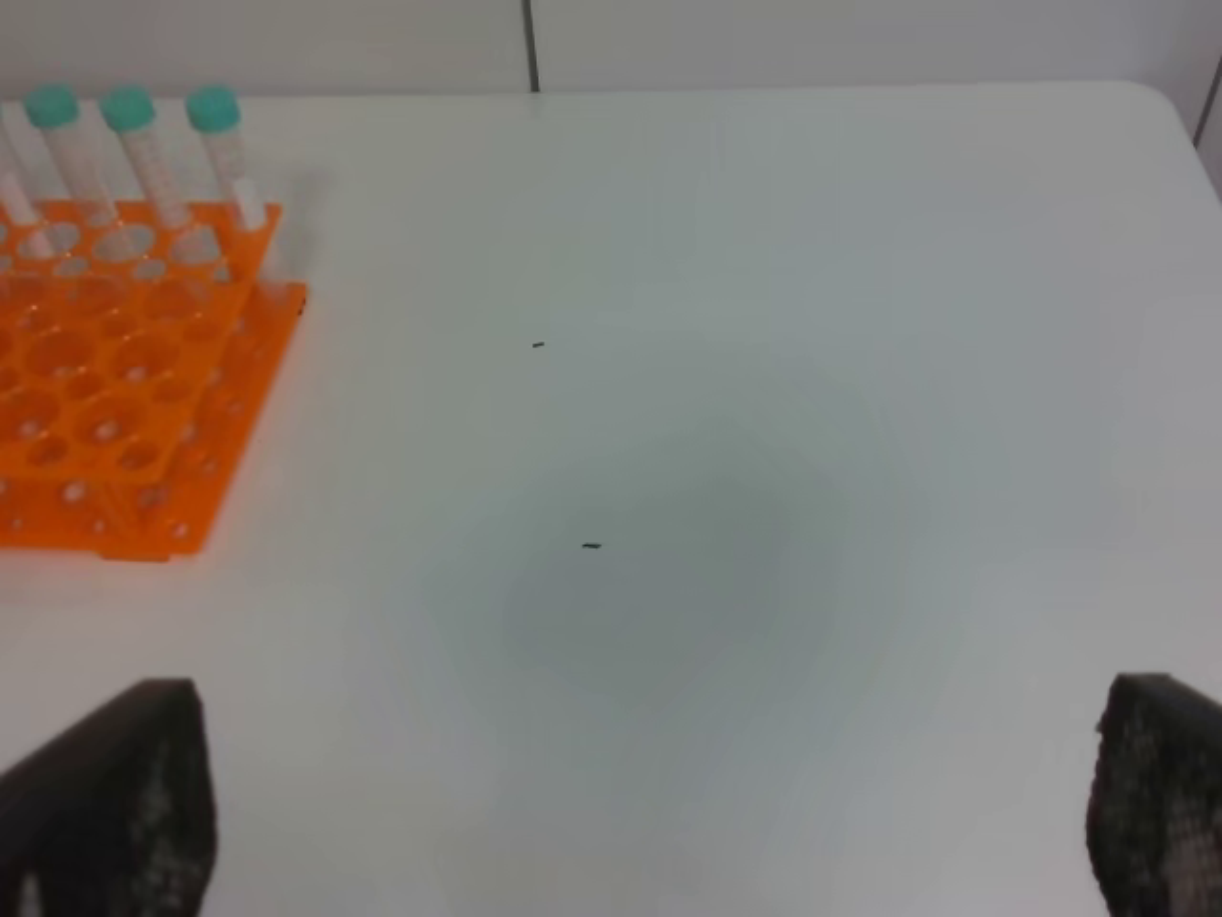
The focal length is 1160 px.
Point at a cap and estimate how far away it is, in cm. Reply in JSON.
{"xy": [214, 113], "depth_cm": 49.7}
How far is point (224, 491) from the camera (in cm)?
49.0
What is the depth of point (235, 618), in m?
0.453
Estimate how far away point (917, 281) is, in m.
0.571
